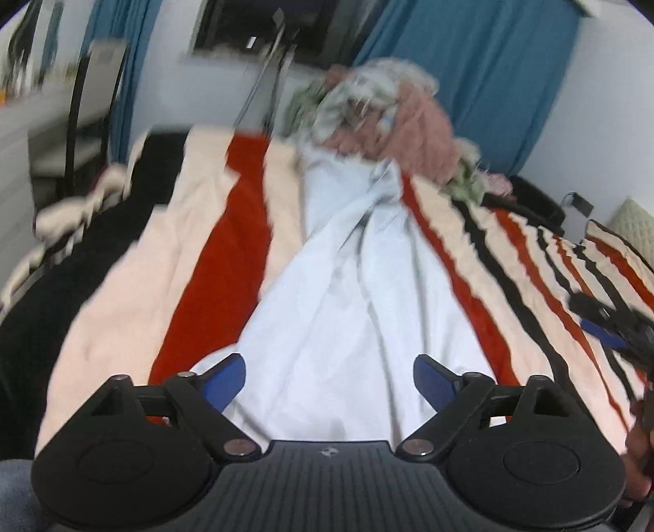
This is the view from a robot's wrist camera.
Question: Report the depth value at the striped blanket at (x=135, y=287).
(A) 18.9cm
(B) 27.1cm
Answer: (B) 27.1cm

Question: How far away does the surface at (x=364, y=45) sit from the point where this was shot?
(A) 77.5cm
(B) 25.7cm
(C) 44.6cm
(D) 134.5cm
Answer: (D) 134.5cm

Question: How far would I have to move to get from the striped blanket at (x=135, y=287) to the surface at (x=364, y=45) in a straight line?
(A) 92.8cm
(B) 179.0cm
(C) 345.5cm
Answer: (B) 179.0cm

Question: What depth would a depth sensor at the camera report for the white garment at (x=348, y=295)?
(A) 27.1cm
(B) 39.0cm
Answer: (B) 39.0cm

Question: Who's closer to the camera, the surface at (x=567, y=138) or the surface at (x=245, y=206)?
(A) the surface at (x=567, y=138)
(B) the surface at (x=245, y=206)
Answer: (B) the surface at (x=245, y=206)

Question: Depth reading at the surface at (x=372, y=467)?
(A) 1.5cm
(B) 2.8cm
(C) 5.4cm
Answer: (C) 5.4cm

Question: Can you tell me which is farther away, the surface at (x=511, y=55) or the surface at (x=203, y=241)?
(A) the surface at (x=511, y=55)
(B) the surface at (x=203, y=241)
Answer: (A) the surface at (x=511, y=55)

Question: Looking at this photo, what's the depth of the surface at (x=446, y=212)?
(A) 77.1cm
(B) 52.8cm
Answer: (A) 77.1cm

